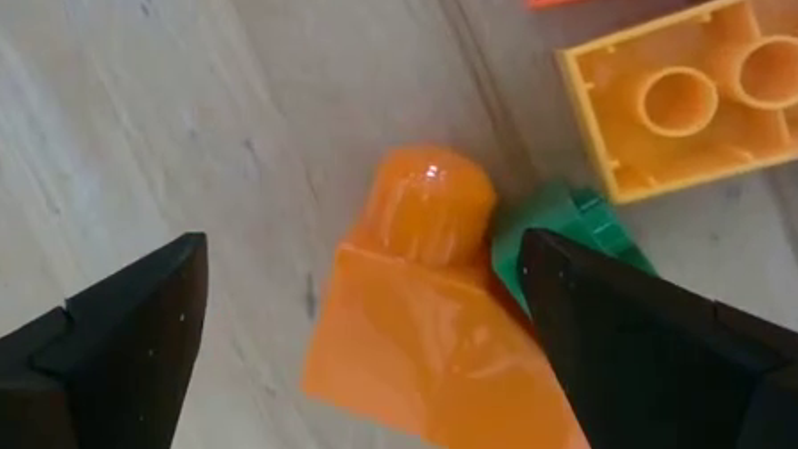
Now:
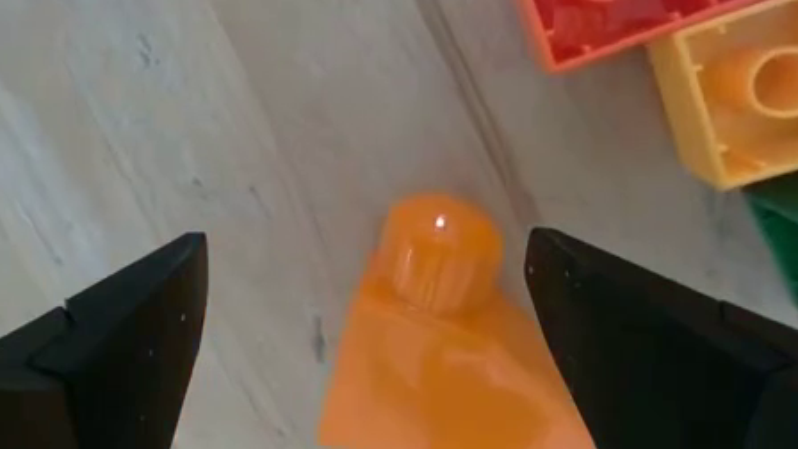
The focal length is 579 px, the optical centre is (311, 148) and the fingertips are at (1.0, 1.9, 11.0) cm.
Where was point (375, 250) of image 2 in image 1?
[367, 202]
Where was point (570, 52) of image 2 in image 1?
out of view
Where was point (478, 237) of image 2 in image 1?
[468, 189]
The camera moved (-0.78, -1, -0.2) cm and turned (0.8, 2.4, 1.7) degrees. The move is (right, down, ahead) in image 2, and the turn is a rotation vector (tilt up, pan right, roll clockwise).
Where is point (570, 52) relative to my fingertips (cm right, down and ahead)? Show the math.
In image 1: out of view, so can't triangulate
Estimated depth ≈ 11.2 cm
Right of the camera = (x − centre x) × depth / focal length = (570 − 311) × 11.2 / 579 = 5.0 cm
Down from the camera = (y − centre y) × depth / focal length = (52 − 148) × 11.2 / 579 = -1.9 cm
Offset = (right, down, depth) − fingertips = (5.0, -1.9, 11.2) − (1.0, 1.9, 11.0) = (4.0, -3.8, 0.2) cm
Between the fingers? no
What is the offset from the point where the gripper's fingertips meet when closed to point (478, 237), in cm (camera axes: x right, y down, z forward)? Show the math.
In image 1: (468, 189)
Lens distortion: small
Corrected for the turn = (468, 189) rotated by (-0.8, -2.4, -1.7) degrees = (444, 192)
Disparity in y = 192 − 237 = -45 px
Pixels from centre = 192 − 148 = 44 px
Depth = (focal length × move down − pixels from centre × move ahead) / disparity = (579 × (-1) − 44 × (-0.2)) / (-45) = (-579 − (-8.8)) / (-45) = -570.2 / (-45) = 12.7 cm
Right of the camera = (x − centre x) × depth / focal length = (478 − 311) × 12.7 / 579 = 3.7 cm
Down from the camera = (y − centre y) × depth / focal length = (237 − 148) × 12.7 / 579 = 2.0 cm
Offset = (right, down, depth) − fingertips = (3.7, 2.0, 12.7) − (1.0, 1.9, 11.0) = (2.7, 0.1, 1.7) cm
Between the fingers? no
